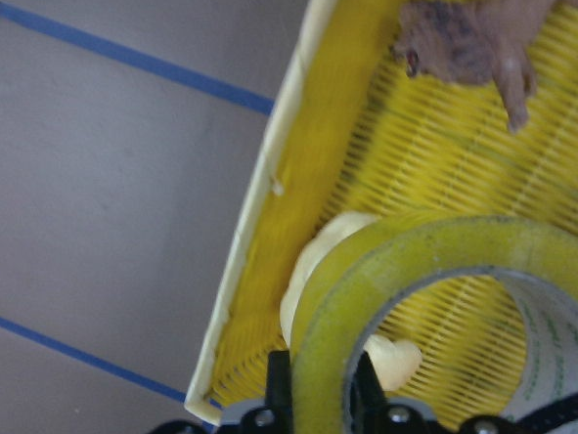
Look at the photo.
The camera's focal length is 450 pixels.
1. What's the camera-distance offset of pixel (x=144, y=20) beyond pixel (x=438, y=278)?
16.7 centimetres.
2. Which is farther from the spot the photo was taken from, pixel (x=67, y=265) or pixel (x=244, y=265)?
Pixel (x=67, y=265).
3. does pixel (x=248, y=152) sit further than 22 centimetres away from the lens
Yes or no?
Yes.
